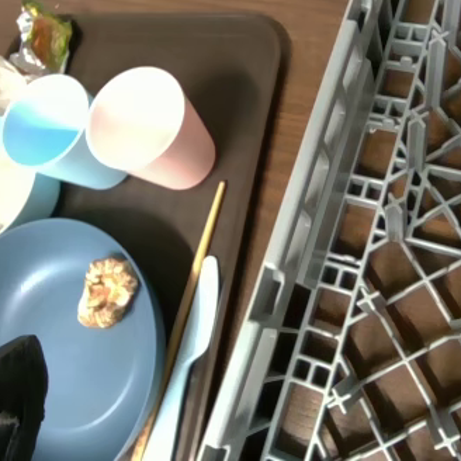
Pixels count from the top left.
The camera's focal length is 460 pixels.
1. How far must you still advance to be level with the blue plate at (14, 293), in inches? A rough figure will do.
It's 10 in.
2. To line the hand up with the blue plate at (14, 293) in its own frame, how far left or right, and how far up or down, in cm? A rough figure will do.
The gripper should go 23 cm left and 15 cm down.
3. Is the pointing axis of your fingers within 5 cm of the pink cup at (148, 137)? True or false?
False.
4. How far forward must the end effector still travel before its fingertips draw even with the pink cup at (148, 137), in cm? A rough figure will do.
I'd say 28 cm.
